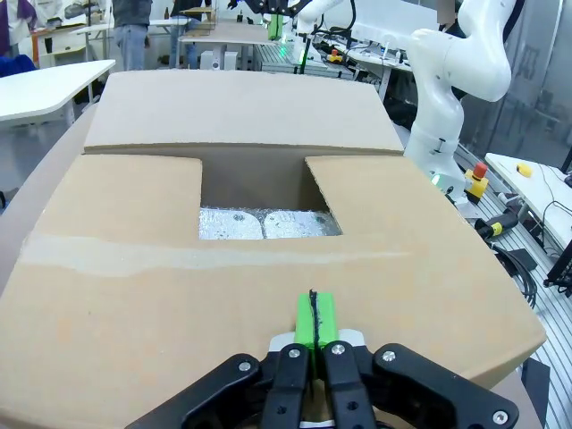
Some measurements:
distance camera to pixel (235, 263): 17 centimeters.
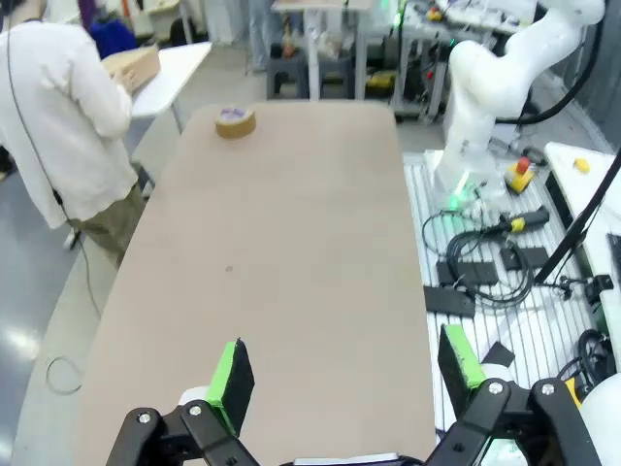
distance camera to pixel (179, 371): 52 centimeters.
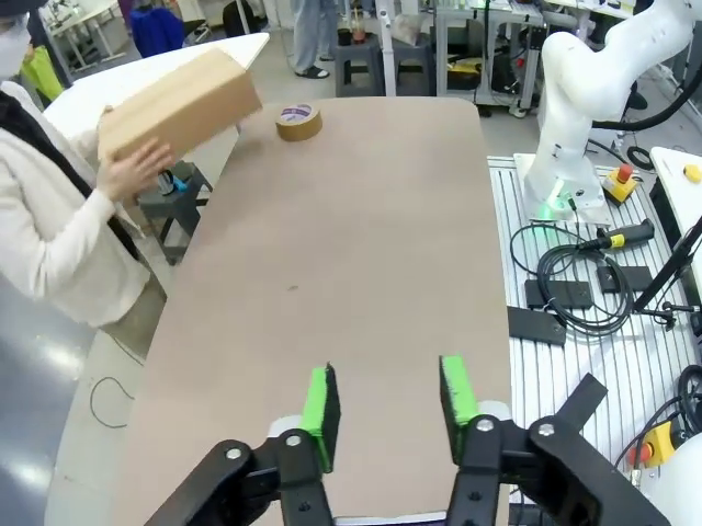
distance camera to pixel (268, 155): 88 centimeters.
